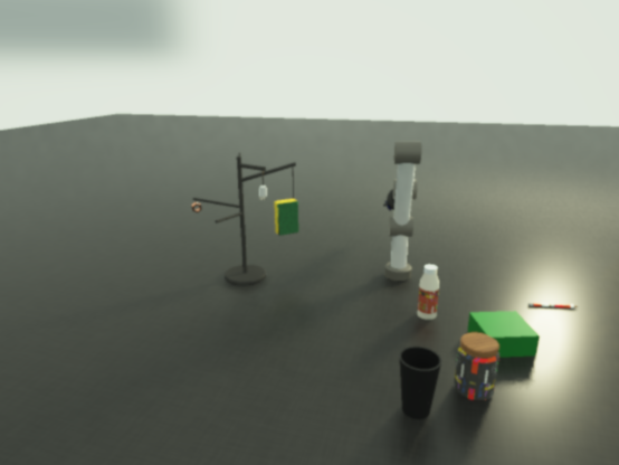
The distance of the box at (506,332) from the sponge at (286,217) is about 0.654 meters.
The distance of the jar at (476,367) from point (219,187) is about 1.816 meters.
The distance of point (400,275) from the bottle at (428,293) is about 0.217 meters.
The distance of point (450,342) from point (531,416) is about 0.246 meters.
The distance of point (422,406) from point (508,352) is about 0.296 meters.
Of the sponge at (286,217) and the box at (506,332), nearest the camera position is the box.
